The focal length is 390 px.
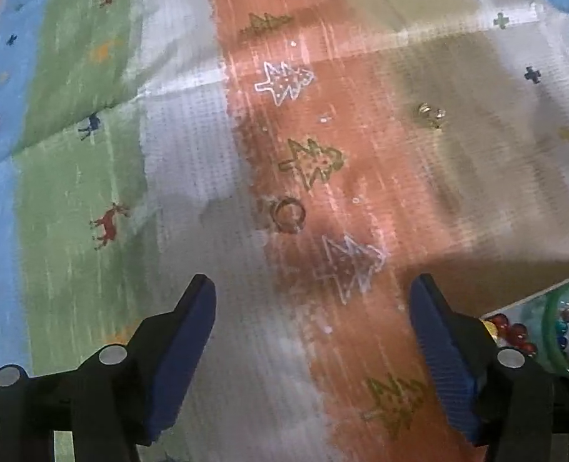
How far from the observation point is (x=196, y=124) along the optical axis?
0.245m

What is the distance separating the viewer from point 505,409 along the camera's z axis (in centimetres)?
6.3

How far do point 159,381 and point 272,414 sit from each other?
0.415ft

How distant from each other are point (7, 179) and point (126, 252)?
0.465 ft

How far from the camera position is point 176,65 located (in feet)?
0.860

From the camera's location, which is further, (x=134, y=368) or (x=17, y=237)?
(x=17, y=237)

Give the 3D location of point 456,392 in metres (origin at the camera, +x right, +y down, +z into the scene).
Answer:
(0.039, 0.039, 0.077)

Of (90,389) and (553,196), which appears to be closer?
(90,389)

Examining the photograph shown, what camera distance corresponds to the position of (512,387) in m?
0.066

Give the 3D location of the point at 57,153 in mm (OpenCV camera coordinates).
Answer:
(-174, -54, 252)

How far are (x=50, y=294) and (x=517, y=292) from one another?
0.300 meters

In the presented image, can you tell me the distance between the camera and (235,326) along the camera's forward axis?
0.671ft

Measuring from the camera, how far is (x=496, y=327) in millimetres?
191

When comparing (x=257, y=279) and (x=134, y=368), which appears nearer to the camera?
(x=134, y=368)

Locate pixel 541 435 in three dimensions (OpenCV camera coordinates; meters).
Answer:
(0.046, 0.040, 0.052)

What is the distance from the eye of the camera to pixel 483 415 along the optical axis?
6.5 cm

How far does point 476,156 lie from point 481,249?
63mm

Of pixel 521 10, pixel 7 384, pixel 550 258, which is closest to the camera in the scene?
pixel 7 384

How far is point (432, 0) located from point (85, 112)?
0.296 meters

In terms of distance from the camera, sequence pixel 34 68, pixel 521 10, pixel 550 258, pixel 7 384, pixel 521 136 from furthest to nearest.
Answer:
pixel 34 68
pixel 521 10
pixel 521 136
pixel 550 258
pixel 7 384

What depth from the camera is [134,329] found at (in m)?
0.211

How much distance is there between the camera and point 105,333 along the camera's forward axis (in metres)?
0.212

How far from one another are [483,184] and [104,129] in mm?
263
